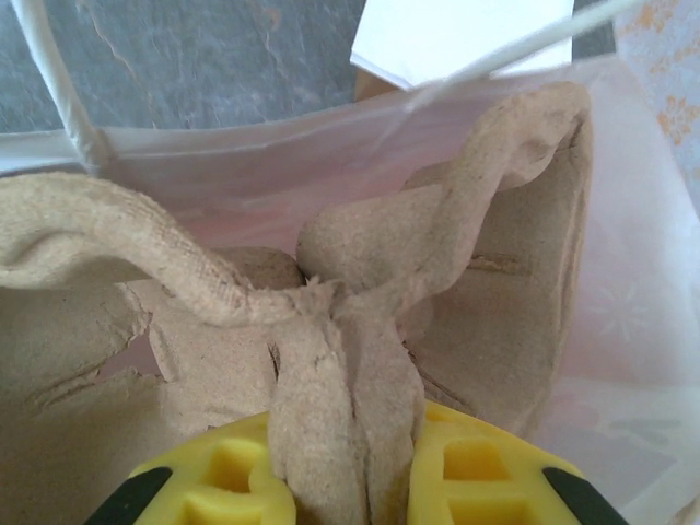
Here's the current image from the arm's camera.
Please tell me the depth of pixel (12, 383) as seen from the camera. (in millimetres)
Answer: 106 millimetres
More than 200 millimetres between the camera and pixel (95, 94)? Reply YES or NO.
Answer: YES
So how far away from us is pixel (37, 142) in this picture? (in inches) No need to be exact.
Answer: 12 inches
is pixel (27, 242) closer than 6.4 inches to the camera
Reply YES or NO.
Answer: YES
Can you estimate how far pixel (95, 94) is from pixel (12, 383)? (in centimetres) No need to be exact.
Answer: 29 centimetres
